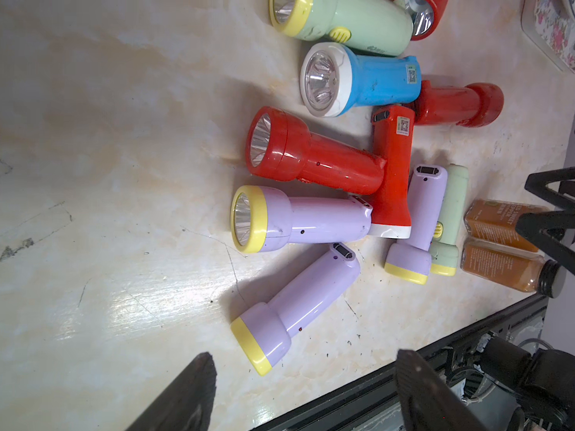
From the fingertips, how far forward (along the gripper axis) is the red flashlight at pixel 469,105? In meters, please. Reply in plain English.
In the pointing direction, the distance still to close between the jaws and the red flashlight at pixel 469,105 is 0.239 meters.
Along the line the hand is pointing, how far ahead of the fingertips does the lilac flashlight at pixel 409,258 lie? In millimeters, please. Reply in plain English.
Measured along the approach axis, the fingertips are short of the lilac flashlight at pixel 409,258 by 164 millimeters.
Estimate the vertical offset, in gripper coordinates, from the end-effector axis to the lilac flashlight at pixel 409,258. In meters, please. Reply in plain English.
For the arm to point straight at the lilac flashlight at pixel 409,258, its up/down shift in the gripper's own frame is 0.066 meters down.
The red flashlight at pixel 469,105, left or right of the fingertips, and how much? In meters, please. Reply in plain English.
The lateral offset of the red flashlight at pixel 469,105 from the gripper fingertips is 0.178 meters right.
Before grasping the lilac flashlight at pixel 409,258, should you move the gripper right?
Yes
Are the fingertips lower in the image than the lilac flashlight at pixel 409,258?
Yes.
